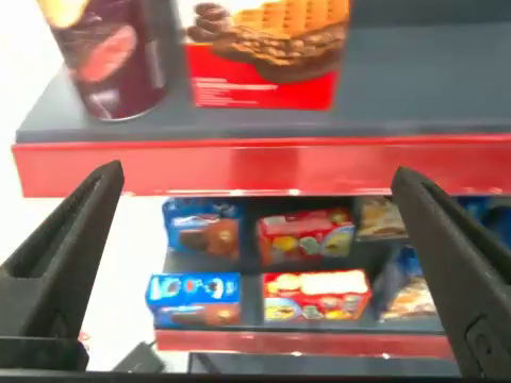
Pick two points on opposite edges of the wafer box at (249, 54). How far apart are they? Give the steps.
Physical size ≈ 9.3 cm
Edge pixels: (186, 54), (341, 54)
Size in pixels = 341 - 186 = 155 px
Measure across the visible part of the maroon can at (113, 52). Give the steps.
Physical size ≈ 5.7 cm
Edge pixels: (67, 62), (156, 44)
Size in pixels = √((156 - 67)² + (62 - 44)²) = 91 px
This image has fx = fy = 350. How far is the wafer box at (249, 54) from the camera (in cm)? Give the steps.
Depth = focal length · physical size / size in pixels = 350 · 9.3 / 155 = 21.0 cm
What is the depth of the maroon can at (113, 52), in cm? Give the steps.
Depth = focal length · physical size / size in pixels = 350 · 5.7 / 91 = 21.9 cm
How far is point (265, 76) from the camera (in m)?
0.220
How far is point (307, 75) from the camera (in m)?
0.217
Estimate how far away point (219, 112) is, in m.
0.241
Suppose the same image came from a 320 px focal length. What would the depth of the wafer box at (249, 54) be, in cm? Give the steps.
Depth = focal length · physical size / size in pixels = 320 · 9.3 / 155 = 19.2 cm
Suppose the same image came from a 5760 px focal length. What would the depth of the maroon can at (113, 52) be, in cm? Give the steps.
Depth = focal length · physical size / size in pixels = 5760 · 5.7 / 91 = 360.8 cm
